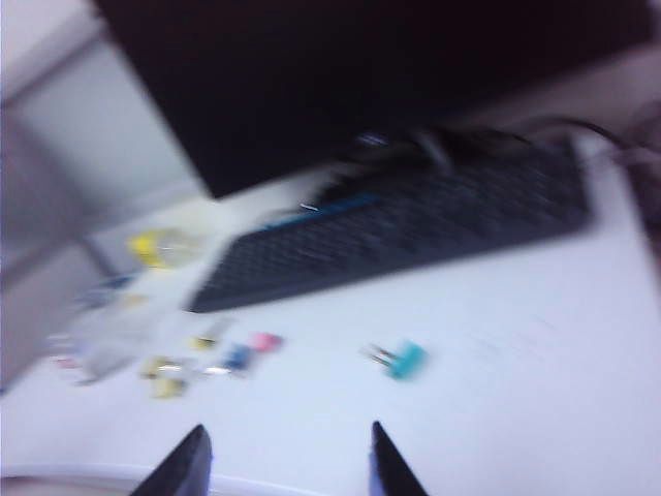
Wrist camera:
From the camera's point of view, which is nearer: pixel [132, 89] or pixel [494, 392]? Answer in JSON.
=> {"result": "pixel [494, 392]"}
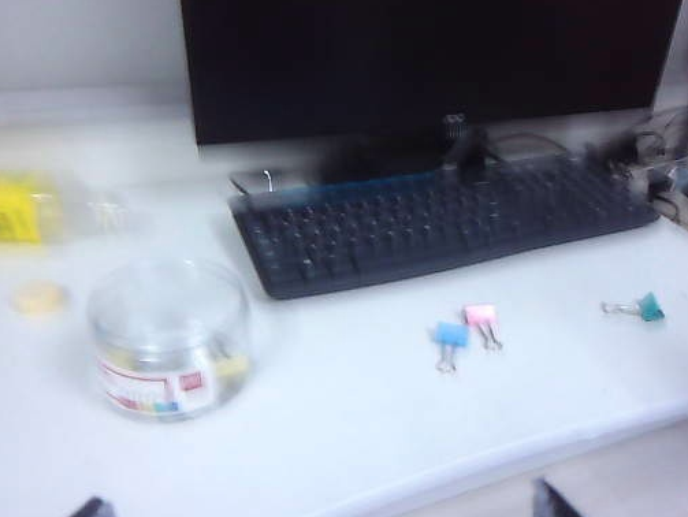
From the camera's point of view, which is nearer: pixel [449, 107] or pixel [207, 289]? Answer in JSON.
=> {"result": "pixel [207, 289]"}
